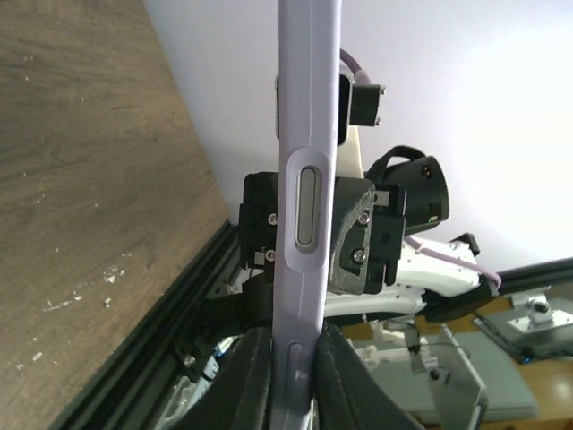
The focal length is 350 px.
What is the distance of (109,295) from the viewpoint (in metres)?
0.385

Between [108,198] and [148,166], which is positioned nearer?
[108,198]

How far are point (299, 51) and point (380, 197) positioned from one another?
164mm

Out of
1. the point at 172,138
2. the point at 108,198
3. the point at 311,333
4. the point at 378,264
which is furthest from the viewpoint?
the point at 172,138

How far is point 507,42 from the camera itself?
61.3 cm

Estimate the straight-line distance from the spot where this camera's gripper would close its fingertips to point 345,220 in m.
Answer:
0.077

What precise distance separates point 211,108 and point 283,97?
0.723m

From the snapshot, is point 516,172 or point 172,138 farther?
point 516,172

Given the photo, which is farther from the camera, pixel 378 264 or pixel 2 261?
pixel 2 261

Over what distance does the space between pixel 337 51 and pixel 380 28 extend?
0.675m

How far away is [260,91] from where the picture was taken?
0.721 meters

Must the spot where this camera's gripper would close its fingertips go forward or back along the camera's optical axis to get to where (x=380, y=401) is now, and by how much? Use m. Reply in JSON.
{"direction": "back", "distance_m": 0.039}

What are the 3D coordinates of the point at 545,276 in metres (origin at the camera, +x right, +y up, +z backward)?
(0.541, -0.123, -0.734)

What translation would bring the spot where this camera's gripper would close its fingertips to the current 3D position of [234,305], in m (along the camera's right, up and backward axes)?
(-0.084, -0.094, -0.425)

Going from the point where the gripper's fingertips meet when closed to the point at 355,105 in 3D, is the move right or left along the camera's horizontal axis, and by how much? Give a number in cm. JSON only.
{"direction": "right", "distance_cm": 3.8}

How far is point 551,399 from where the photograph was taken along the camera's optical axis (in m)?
2.894

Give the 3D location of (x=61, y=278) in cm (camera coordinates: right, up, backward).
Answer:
(-22.1, -5.8, -33.5)

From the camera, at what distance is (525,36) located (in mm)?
604

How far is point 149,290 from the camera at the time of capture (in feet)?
1.472

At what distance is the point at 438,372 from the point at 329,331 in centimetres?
96.2

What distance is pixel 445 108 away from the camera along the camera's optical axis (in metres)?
0.672

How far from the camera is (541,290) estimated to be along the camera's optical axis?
30.09 inches

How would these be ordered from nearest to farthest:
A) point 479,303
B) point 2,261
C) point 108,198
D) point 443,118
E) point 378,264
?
1. point 378,264
2. point 2,261
3. point 108,198
4. point 479,303
5. point 443,118

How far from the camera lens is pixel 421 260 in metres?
0.405

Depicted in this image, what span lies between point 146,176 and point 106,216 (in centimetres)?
11.3

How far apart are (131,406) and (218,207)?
0.417 meters

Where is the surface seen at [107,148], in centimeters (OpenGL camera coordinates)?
(-23.4, 8.9, -44.6)
